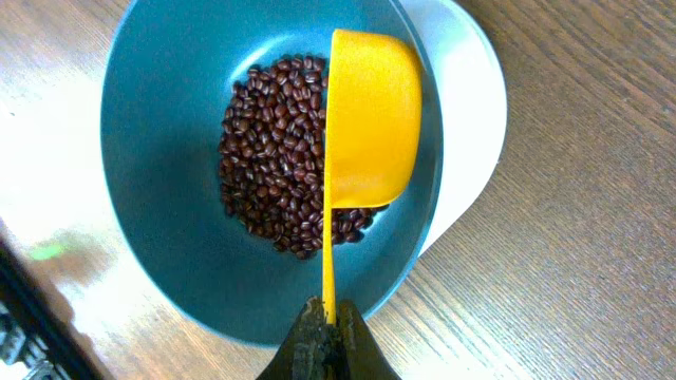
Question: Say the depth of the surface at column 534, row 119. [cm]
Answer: The camera is 18.8 centimeters from the surface at column 534, row 119.

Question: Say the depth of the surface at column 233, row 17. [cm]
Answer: Estimated at 17.7 centimeters.

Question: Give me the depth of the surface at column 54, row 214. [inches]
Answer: Looks like 14.4 inches.

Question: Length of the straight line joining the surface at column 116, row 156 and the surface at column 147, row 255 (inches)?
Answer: approx 2.1 inches

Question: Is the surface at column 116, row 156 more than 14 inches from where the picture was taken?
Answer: no

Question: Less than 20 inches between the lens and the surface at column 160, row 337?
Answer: yes

